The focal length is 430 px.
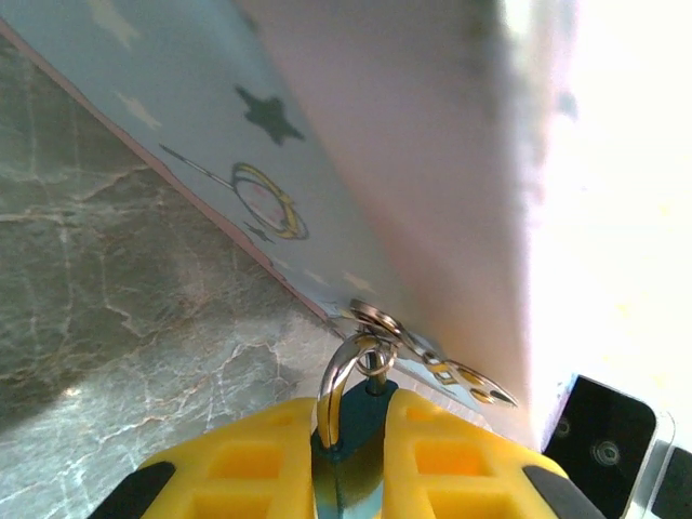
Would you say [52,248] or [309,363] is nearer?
[52,248]

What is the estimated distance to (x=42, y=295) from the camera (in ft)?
0.24

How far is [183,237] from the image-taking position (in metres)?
0.09

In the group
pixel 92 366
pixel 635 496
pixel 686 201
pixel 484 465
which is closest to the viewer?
pixel 484 465

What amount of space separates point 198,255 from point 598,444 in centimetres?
14.5

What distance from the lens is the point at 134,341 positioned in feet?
0.30

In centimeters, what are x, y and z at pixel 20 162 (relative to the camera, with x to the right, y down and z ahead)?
(-5.0, -1.5, 6.6)

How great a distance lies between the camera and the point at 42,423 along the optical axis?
82 mm

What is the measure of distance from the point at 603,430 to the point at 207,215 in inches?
5.82

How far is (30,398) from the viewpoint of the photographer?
0.08 metres

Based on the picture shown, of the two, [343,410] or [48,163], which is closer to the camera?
[48,163]

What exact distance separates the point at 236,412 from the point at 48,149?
0.288 feet

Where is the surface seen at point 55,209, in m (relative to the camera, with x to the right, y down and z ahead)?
(-0.049, -0.009, 0.072)

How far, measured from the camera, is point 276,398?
0.461 feet

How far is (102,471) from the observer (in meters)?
0.10

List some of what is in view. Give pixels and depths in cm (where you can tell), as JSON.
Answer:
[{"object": "small metal ring", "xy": [375, 319]}, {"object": "small dark teal padlock", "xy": [351, 461], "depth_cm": 8.1}]

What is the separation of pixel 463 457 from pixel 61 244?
0.258 feet

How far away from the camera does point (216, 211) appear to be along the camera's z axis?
0.09 meters
